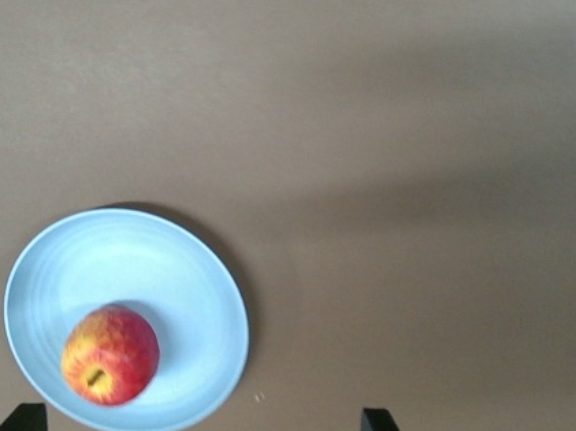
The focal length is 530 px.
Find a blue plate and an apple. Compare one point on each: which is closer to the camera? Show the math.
Blue plate: pixel (186, 301), depth: about 43.5 cm
Apple: pixel (111, 355), depth: about 38.6 cm
Comparison: 38.6 < 43.5
Answer: apple
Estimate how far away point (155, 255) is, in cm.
42.5
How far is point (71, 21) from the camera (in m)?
0.38
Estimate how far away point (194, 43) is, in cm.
37.9
